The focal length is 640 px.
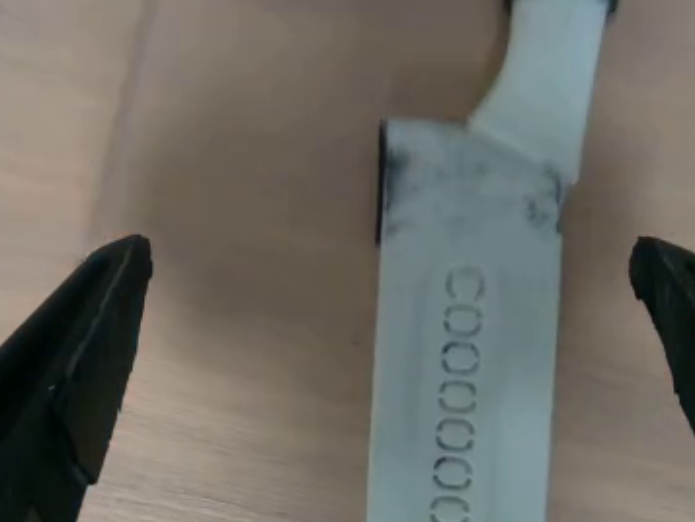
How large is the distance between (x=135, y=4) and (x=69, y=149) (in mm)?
44

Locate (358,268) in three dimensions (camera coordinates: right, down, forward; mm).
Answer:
(3, 2, 169)

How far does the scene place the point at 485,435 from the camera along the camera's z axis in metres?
0.152

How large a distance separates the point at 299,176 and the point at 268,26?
0.142 ft

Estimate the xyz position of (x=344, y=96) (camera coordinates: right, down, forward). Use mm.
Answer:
(-1, -45, 174)

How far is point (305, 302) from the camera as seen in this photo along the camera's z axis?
0.168 metres

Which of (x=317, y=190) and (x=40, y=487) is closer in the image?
(x=40, y=487)

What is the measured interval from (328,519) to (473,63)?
0.418ft

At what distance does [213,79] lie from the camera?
0.174 metres

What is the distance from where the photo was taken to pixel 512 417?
153mm

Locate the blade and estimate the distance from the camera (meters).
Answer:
[469, 405], 0.153 meters

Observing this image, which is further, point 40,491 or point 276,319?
point 276,319

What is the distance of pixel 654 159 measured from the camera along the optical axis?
6.86 inches

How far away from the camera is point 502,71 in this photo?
0.526 ft

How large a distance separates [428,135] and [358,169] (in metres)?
0.023

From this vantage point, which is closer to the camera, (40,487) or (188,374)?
(40,487)

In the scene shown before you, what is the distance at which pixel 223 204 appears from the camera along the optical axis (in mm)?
170

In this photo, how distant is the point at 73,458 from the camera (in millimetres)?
88
